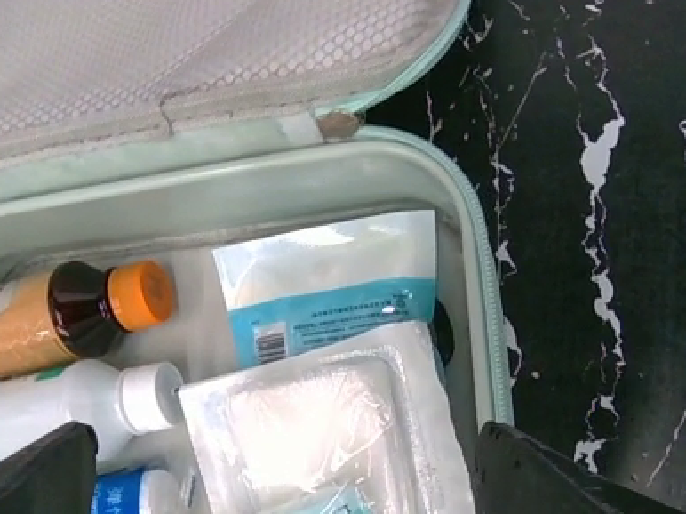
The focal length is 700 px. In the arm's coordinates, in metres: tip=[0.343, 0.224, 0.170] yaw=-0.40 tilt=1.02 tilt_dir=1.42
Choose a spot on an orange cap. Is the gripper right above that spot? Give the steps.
Orange cap: at (141, 292)
Where the gripper would land: (403, 436)
Error right in the image ≈ -0.110 m
Error up in the image ≈ 0.060 m
Image right, in the arm's axes = (cos(yaw), sin(yaw)) = (cos(-0.40), sin(-0.40)) = (0.921, -0.389)
Image up, in the arm's axes = (-sin(yaw), cos(yaw)) = (0.389, 0.921)
Move = error right × image right + error up × image up = -0.110 × (0.921, -0.389) + 0.060 × (0.389, 0.921) = (-0.078, 0.098) m
Target = tip + move = (0.343, 0.224) + (-0.078, 0.098) = (0.265, 0.322) m
Length of the move = √((-0.078)² + 0.098²) = 0.125 m
Lined up (within 0.02 m)? 0.125 ≥ 0.02, so no
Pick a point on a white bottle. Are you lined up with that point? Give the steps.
White bottle: at (2, 417)
Where the gripper would land: (403, 436)
Error right in the image ≈ -0.175 m
Error up in the image ≈ 0.008 m
Image right, in the arm's axes = (cos(yaw), sin(yaw)) = (cos(-0.40), sin(-0.40)) = (0.921, -0.389)
Image up, in the arm's axes = (-sin(yaw), cos(yaw)) = (0.389, 0.921)
Move = error right × image right + error up × image up = -0.175 × (0.921, -0.389) + 0.008 × (0.389, 0.921) = (-0.158, 0.075) m
Target = tip + move = (0.343, 0.224) + (-0.158, 0.075) = (0.185, 0.299) m
Length of the move = √((-0.158)² + 0.075²) = 0.175 m
Lined up (within 0.02 m)? 0.175 ≥ 0.02, so no
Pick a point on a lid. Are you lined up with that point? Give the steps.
Lid: at (79, 36)
Where the gripper would land: (403, 436)
Error right in the image ≈ -0.116 m
Error up in the image ≈ 0.156 m
Image right, in the arm's axes = (cos(yaw), sin(yaw)) = (cos(-0.40), sin(-0.40)) = (0.921, -0.389)
Image up, in the arm's axes = (-sin(yaw), cos(yaw)) = (0.389, 0.921)
Move = error right × image right + error up × image up = -0.116 × (0.921, -0.389) + 0.156 × (0.389, 0.921) = (-0.046, 0.189) m
Target = tip + move = (0.343, 0.224) + (-0.046, 0.189) = (0.297, 0.413) m
Length of the move = √((-0.046)² + 0.189²) = 0.195 m
Lined up (within 0.02 m)? 0.195 ≥ 0.02, so no
